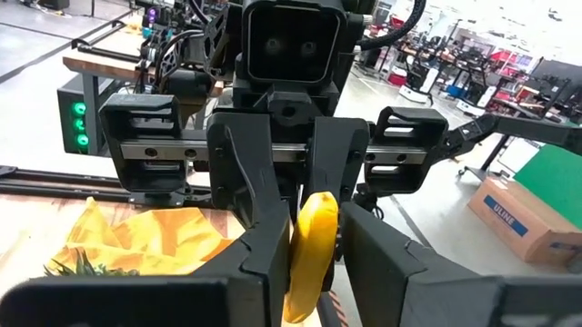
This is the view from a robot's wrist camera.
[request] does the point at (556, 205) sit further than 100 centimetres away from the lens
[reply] Yes.
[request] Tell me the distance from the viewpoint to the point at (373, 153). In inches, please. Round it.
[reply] 7 inches.
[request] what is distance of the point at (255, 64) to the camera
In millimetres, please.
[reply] 172 millimetres.
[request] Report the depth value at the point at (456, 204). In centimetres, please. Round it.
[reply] 309 centimetres.
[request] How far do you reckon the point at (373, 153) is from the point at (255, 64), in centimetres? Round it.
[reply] 9 centimetres.
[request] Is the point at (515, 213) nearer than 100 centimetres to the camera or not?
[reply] No.
